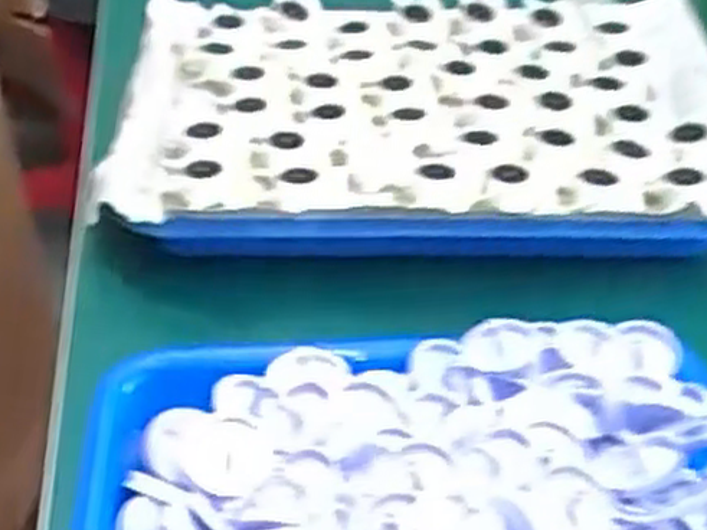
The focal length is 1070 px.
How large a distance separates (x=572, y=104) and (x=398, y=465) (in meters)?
0.311

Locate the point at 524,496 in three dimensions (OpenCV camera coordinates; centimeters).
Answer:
(6.0, 8.1, 37.2)

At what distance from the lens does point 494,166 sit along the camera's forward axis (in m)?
0.566

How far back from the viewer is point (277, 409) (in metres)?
0.404

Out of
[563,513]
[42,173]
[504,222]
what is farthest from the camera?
[42,173]

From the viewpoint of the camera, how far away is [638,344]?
0.454 meters

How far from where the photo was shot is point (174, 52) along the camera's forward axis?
64.8 centimetres

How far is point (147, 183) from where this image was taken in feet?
1.843

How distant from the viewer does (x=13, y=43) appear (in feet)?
2.722

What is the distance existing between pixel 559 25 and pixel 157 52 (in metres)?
0.264

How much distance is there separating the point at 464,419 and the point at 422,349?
0.191 feet

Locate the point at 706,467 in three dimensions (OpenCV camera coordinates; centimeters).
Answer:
(12.6, 7.2, 37.5)

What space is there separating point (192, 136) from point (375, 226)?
0.116m

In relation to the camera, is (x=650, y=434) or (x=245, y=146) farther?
(x=245, y=146)

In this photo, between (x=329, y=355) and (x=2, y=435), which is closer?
(x=329, y=355)

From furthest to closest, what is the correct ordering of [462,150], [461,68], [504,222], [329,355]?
1. [461,68]
2. [462,150]
3. [504,222]
4. [329,355]

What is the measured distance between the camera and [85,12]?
1.461m

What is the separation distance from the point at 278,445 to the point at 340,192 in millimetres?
187

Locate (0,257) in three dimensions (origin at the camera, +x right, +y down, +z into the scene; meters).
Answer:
(-0.212, -0.005, 0.652)

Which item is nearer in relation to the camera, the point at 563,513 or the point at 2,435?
the point at 563,513

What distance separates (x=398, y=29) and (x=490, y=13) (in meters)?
0.068

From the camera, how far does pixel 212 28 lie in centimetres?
67.1

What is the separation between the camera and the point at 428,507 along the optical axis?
14.54 inches
